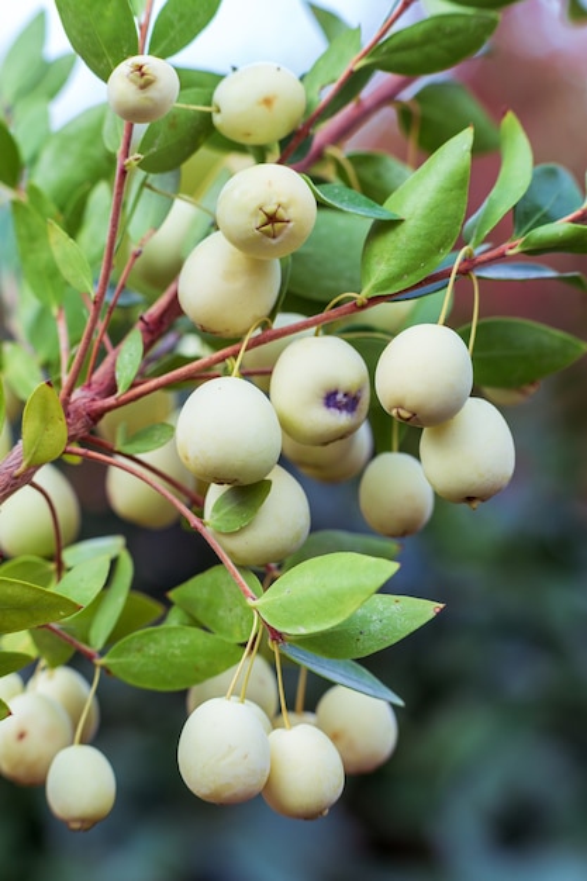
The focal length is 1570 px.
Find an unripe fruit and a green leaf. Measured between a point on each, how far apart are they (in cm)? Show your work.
Unripe fruit: pixel (224, 752), depth ≈ 15.4 cm
Green leaf: pixel (421, 221), depth ≈ 16.2 cm
Difference across the image ≈ 5.7 cm
Depth difference = 16.2 − 15.4 = 0.8 cm
Straight-line distance = √(difference across the image² + depth difference²) = √(5.7² + 0.8²) = 5.8 cm
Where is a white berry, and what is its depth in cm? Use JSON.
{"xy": [469, 453], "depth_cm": 16.2}
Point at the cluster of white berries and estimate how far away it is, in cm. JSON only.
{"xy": [279, 743], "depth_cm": 16.4}
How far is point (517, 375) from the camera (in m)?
0.19
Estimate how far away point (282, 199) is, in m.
0.16
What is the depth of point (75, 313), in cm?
21.1
